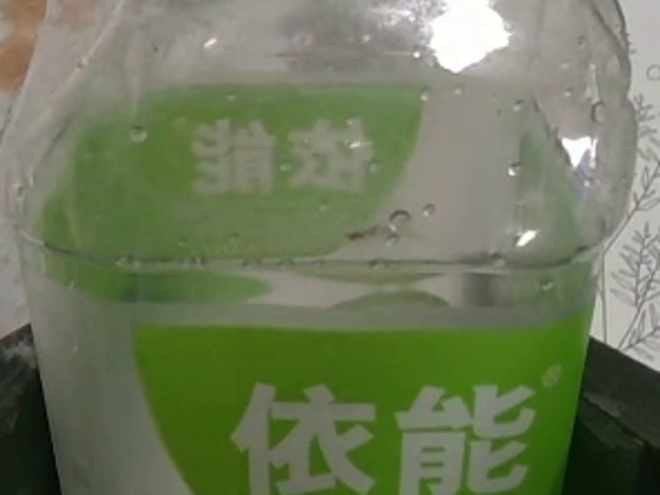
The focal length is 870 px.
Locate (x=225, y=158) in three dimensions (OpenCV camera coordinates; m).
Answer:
(-0.008, -0.007, 0.068)

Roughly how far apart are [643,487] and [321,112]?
39mm

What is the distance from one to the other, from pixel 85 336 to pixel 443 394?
3.1 centimetres

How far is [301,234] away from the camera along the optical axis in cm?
6.9

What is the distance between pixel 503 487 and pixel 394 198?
0.029 meters

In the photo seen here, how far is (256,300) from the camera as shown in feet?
0.228

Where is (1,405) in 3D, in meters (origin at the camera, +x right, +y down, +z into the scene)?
(-0.032, 0.015, 0.086)

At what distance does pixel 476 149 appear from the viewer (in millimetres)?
70

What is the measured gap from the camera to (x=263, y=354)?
0.071 metres

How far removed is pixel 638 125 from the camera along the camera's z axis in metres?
0.350

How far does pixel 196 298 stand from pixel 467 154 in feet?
0.081

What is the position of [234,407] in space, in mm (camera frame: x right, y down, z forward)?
(-8, 13, 74)

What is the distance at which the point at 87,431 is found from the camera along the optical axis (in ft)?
0.268

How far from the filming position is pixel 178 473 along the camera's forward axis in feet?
0.256

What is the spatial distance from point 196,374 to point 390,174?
23 millimetres

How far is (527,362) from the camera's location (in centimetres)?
7.4

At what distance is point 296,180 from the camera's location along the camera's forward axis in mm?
68
